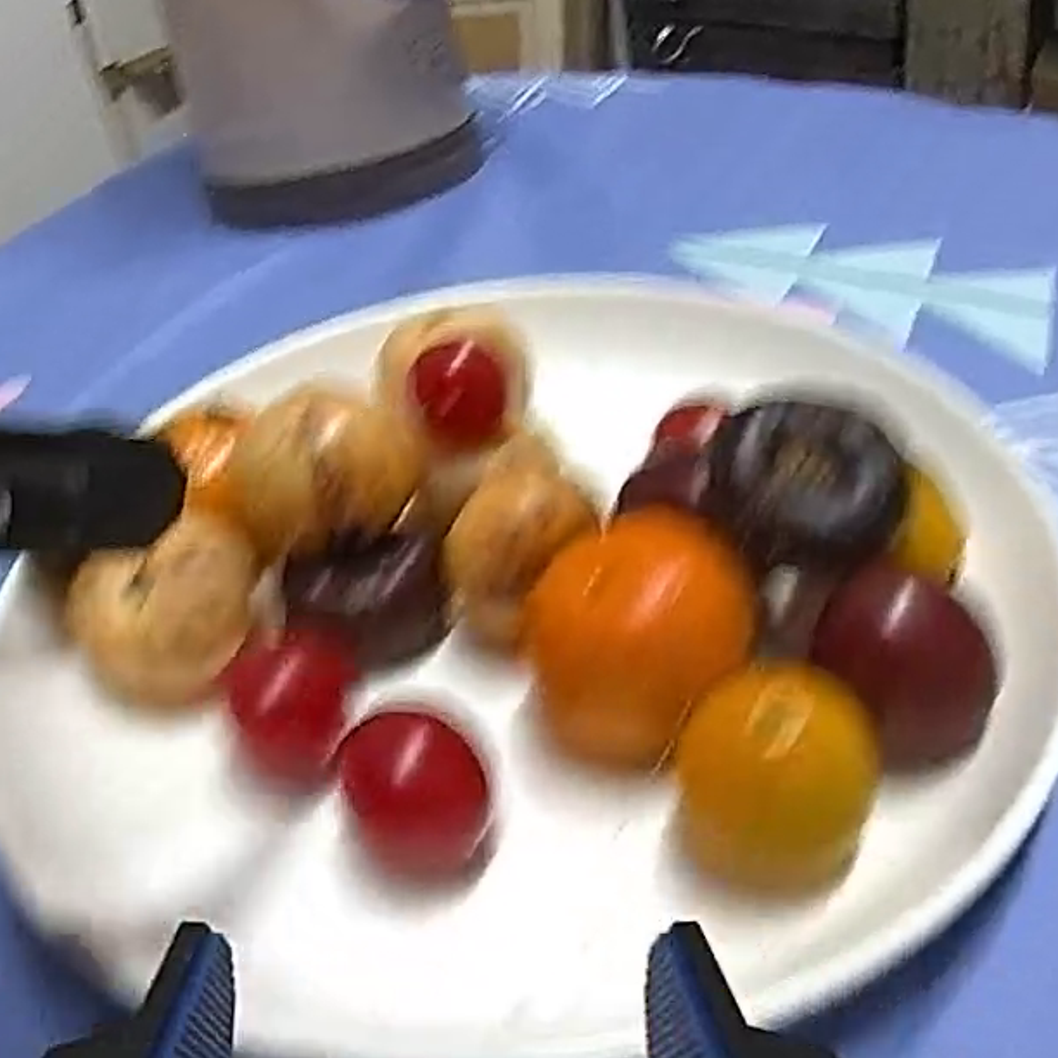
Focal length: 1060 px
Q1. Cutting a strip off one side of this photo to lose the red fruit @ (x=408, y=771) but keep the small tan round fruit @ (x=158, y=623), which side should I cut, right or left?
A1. right

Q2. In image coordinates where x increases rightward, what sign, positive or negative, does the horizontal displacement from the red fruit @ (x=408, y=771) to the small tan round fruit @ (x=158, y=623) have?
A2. negative

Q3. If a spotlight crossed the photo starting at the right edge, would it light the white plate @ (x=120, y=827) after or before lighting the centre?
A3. after

